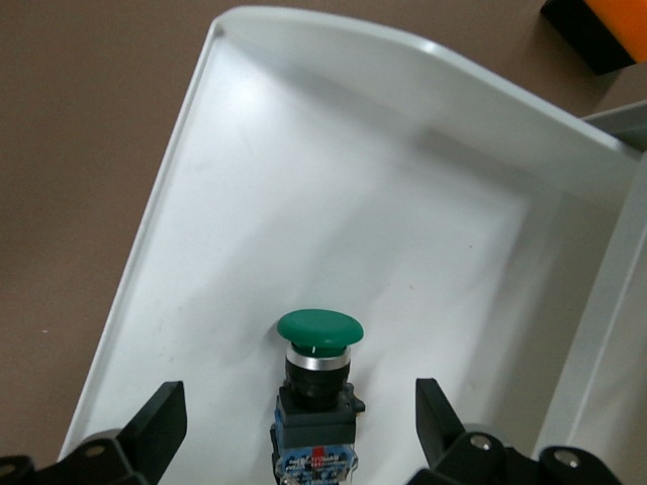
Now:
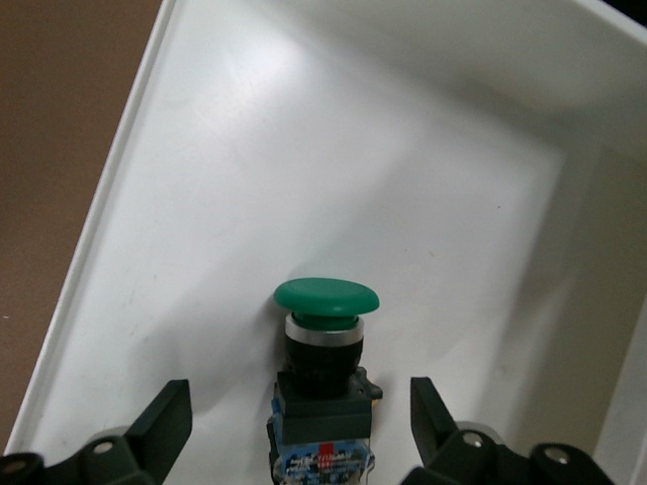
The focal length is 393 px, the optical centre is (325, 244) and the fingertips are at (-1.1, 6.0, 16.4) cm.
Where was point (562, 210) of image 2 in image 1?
[527, 246]
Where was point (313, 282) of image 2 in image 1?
[310, 314]
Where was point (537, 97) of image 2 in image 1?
[503, 153]
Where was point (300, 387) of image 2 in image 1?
[298, 402]
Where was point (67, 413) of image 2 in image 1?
[108, 419]
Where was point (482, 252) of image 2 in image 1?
[456, 284]
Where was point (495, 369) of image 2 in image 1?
[467, 384]
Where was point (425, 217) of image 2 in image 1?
[405, 256]
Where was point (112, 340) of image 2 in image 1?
[144, 360]
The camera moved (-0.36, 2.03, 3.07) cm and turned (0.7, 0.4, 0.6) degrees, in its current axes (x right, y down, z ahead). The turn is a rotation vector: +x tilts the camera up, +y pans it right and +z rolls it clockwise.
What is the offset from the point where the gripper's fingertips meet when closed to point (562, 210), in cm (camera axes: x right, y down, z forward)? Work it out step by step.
In image 1: (527, 246)
Lens distortion: small
Corrected for the turn = (527, 246) rotated by (-0.7, -0.4, -0.6) degrees = (524, 249)
Shift in y = 249 - 210 = 39 px
Pixels from centre = 249 - 244 = 5 px
Depth = (focal length * move down - pixels from centre * move ahead) / shift = (393 * 2.03 - 5 * 3.07) / 39 = (797.79 - 15.35) / 39 = 782.44 / 39 = 20.1 cm
Right of the camera: about 12.3 cm
Down from the camera: about -1.7 cm
From the fingertips = (right, down, depth) - fingertips = (12.3, -1.7, 20.1) - (-1.1, 6.0, 16.4) = (13.4, -7.7, 3.7) cm
Would closing now pinch that exact spot? no
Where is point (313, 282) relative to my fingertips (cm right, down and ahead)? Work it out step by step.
In image 1: (310, 314)
Lens distortion: small
Corrected for the turn = (310, 314) rotated by (-0.7, -0.4, -0.6) degrees = (308, 319)
Shift in y = 319 - 282 = 37 px
Pixels from centre = 319 - 244 = 75 px
Depth = (focal length * move down - pixels from centre * move ahead) / shift = (393 * 2.03 - 75 * 3.07) / 37 = (797.79 - 230.25) / 37 = 567.54 / 37 = 15.3 cm
Right of the camera = (x - centre x) * depth / focal length = (313 - 325) * 15.3 / 393 = -0.5 cm
Down from the camera = (y - centre y) * depth / focal length = (282 - 244) * 15.3 / 393 = 1.5 cm
From the fingertips = (right, down, depth) - fingertips = (-0.5, 1.5, 15.3) - (-1.1, 6.0, 16.4) = (0.6, -4.5, -1.1) cm
Would closing now pinch that exact spot? no
